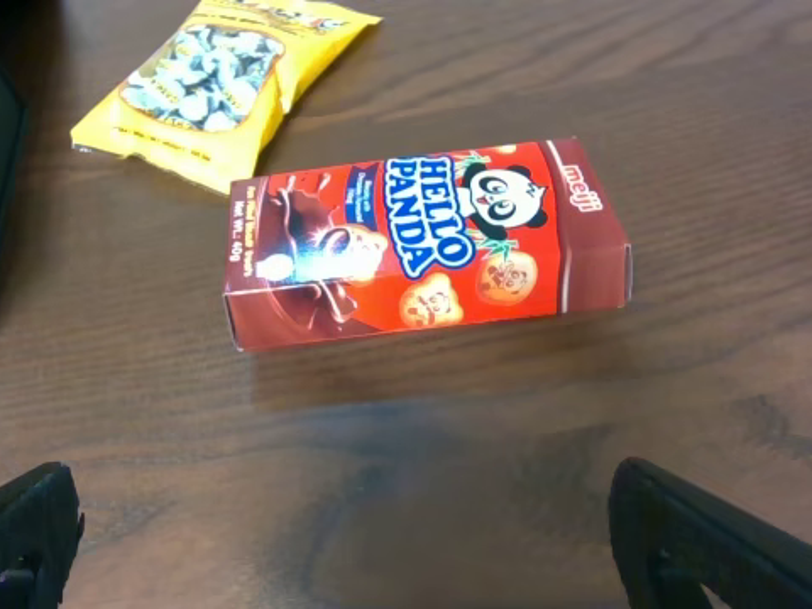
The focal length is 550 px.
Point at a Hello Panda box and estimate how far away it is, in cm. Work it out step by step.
Location: (462, 237)
Opposite edges: (226, 265), (618, 220)
Size in pixels = sqrt((618 - 226)^2 + (265 - 220)^2) = 395 px
Physical size: about 13.7 cm
Depth = focal length * physical size / size in pixels = 550 * 13.7 / 395 = 19.1 cm
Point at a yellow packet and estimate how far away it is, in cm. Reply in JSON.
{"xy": [192, 115], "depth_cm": 27.9}
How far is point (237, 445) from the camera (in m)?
0.204
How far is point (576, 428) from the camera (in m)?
0.192
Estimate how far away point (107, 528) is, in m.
0.193
